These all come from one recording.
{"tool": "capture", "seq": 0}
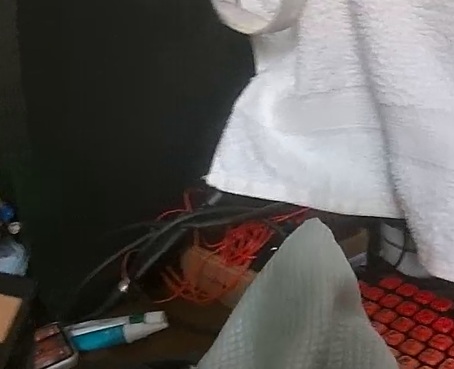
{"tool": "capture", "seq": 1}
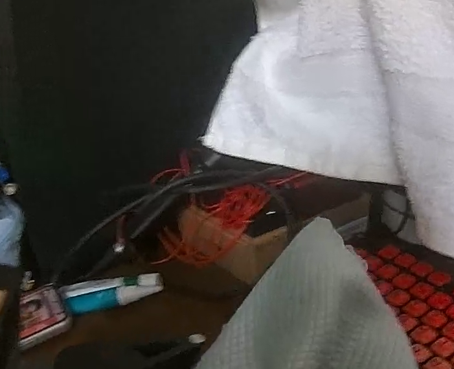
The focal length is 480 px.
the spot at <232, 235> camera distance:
0.439 m.
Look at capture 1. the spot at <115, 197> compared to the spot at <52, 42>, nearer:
The spot at <52, 42>.
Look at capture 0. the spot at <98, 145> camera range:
0.452 m.
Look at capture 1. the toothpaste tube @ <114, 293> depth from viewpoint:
0.427 m.
